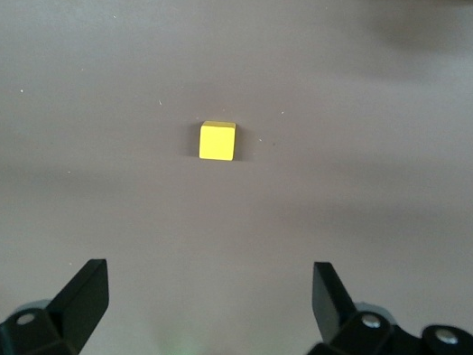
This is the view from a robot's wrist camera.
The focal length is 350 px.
**Question:** For a two-finger grasp, how wide is the yellow cube at 218,142?
**Answer:** 5.4 cm

